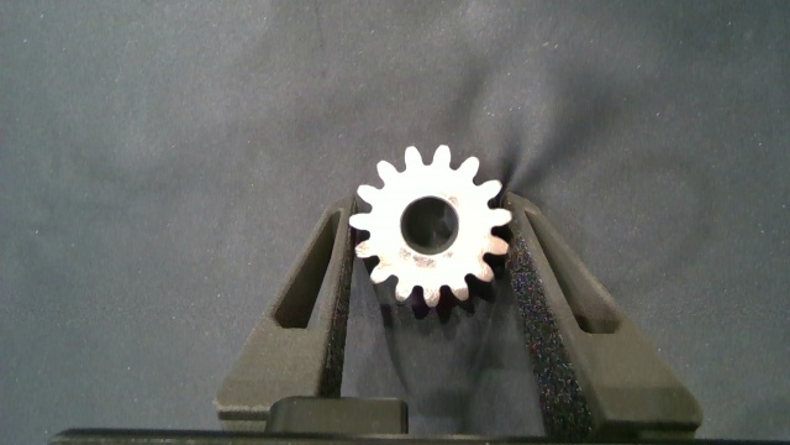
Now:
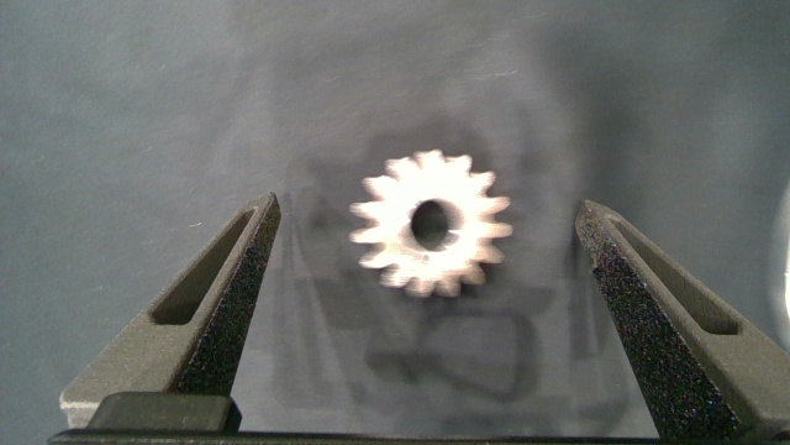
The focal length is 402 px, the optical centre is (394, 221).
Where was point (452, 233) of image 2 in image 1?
moved
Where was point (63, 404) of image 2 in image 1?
on the gripper
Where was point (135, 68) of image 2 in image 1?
[151, 150]
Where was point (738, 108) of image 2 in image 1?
out of view
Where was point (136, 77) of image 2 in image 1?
[153, 158]
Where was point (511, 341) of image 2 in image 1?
hidden
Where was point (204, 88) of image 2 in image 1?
[214, 161]
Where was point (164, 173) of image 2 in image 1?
[184, 248]
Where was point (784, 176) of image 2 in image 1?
out of view
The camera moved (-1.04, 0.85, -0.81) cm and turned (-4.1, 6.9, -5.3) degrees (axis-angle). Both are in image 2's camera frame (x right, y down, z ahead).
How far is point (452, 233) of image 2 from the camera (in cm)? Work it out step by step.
Match in image 1: it moved, so can't triangulate
Depth by eye ≈ 12.3 cm
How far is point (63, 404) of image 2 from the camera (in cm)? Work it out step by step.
Match in image 1: it moves with the camera, so can't triangulate
Depth by eye ≈ 6.1 cm
